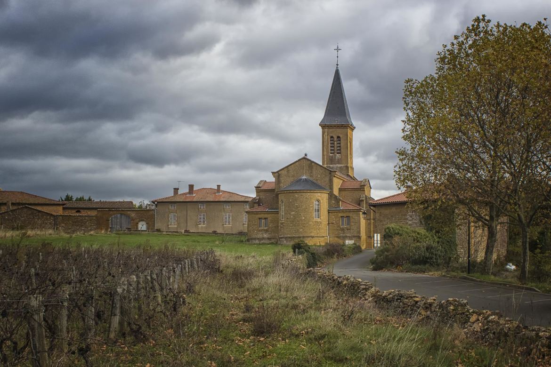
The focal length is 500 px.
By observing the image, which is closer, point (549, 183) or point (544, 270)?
point (549, 183)

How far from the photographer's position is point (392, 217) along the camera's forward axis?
3809 centimetres

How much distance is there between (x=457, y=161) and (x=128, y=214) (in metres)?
46.8

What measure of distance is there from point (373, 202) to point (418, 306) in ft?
93.9

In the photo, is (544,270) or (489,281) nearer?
(489,281)

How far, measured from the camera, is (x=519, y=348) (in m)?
7.96

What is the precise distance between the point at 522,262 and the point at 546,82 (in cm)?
758

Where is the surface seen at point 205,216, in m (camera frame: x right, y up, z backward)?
(-9.70, -4.54, -69.19)

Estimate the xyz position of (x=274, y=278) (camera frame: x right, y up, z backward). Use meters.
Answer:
(-0.04, -3.04, -15.97)

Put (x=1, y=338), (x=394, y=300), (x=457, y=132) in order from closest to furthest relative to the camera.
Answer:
(x=1, y=338)
(x=394, y=300)
(x=457, y=132)

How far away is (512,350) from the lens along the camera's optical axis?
27.6ft

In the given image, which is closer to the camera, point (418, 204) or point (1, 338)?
point (1, 338)

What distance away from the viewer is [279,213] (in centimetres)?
4953

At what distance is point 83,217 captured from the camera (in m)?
48.7

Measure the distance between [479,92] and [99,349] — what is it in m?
16.9

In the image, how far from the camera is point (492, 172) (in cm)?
1952

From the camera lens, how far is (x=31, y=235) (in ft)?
108

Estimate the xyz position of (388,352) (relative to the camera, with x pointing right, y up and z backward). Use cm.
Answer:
(181, -271, -800)

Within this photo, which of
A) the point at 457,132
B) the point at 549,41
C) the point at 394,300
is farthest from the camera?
the point at 457,132

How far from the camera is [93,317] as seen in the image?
803cm

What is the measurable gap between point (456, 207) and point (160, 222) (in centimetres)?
5101

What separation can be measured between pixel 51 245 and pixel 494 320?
1612 centimetres

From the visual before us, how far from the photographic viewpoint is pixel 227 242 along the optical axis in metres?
47.6
